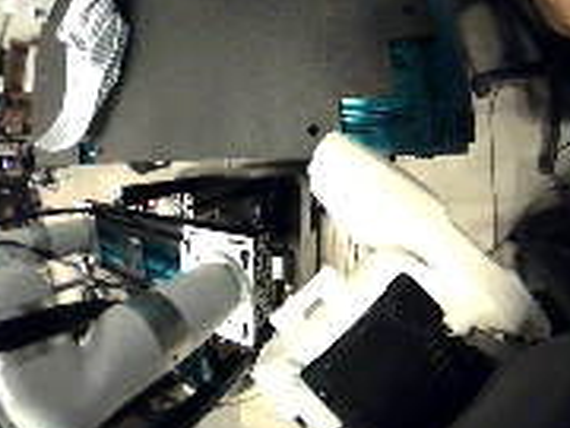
Is the camera more than 8 centimetres away from point (121, 331)? (yes/no) Answer: Yes
What's the depth of point (58, 39) in this frame? Report lengths in centimetres. Answer: ~35.8 centimetres
Estimate how far from the lens point (166, 137) is. Report lengths in centimetres. Answer: ~26.9 centimetres
Tell me the distance from the viewpoint to point (270, 115). Report lengths in centimetres. Answer: ~21.4 centimetres
What is the distance between the camera and point (340, 252)? Report lengths in centimetres. Answer: ~117.1 centimetres
Could you estimate how far point (90, 182) is from the camera? Report lengths in centimetres. Answer: ~173.6 centimetres
